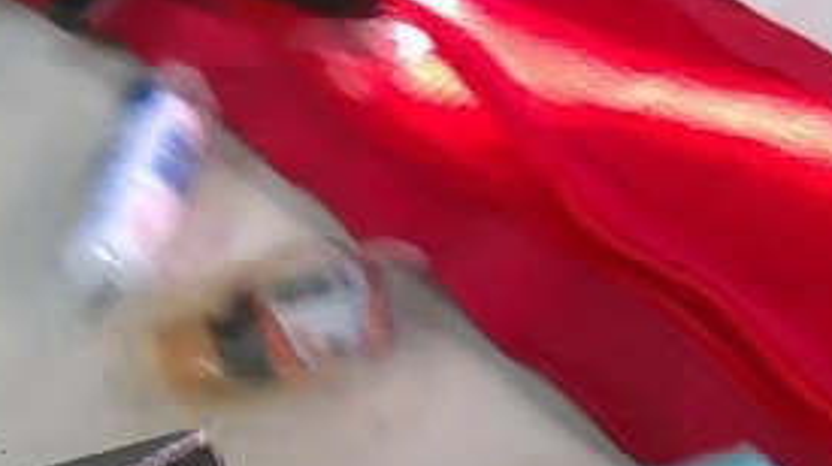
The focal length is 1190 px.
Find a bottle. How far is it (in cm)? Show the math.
Position in the image: (304, 313)
Edge pixels: (136, 370), (389, 285)
Apparent span = sqrt((389 - 136)^2 + (370 - 285)^2) = 267 px
Actual span ≈ 7.0 cm
Distance = focal length * actual span / apparent span = 1190 * 7.0 / 267 = 31.2 cm
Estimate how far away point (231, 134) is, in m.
0.372
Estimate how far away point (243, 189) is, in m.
0.356
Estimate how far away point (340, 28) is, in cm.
39.0
